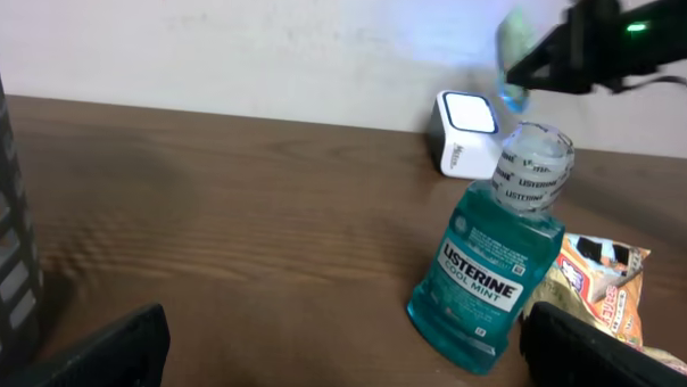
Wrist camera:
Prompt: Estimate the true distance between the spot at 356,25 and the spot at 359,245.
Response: 337 millimeters.

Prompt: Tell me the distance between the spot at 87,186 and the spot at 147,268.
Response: 154 millimeters.

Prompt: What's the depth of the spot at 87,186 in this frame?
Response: 395 millimeters.

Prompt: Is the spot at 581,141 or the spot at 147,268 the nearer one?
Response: The spot at 147,268.

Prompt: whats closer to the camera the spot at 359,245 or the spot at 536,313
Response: The spot at 536,313.

